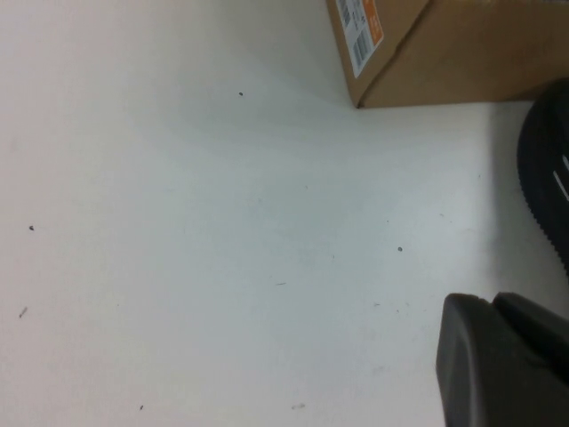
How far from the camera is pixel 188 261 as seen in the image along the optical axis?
34.6 cm

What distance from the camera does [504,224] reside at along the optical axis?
417mm

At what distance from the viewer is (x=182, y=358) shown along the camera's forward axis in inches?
12.84

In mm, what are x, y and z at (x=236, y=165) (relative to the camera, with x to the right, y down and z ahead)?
(-31, -43, 376)

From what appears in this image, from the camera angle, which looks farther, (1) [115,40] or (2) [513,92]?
(2) [513,92]

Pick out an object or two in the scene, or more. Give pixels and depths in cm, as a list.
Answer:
- orange-and-white label (360,27): 38.7 cm

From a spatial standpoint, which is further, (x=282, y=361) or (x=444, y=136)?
(x=444, y=136)

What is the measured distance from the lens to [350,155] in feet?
1.318

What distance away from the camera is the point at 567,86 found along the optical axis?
1.404 feet

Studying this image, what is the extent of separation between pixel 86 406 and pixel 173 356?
0.054 m

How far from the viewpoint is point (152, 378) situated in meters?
0.318

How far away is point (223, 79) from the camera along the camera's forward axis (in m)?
0.395

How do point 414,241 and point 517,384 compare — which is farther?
point 414,241

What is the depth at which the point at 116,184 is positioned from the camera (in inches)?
13.79

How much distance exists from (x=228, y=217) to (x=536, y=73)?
0.856 ft

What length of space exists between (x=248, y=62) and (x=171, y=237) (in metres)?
0.149

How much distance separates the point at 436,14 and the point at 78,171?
0.237 metres

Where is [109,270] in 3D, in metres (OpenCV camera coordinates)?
(-0.105, 0.028, 0.332)
